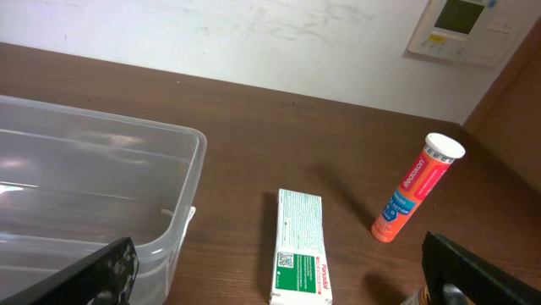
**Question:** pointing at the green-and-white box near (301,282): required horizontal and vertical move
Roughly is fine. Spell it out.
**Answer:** Right: twenty-seven millimetres; down: one hundred twenty-three millimetres

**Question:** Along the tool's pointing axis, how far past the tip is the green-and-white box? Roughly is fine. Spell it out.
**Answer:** Ninety-one millimetres

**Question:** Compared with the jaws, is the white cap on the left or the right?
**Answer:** Right

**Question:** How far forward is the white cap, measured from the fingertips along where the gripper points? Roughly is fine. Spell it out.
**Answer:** One hundred sixty-two millimetres

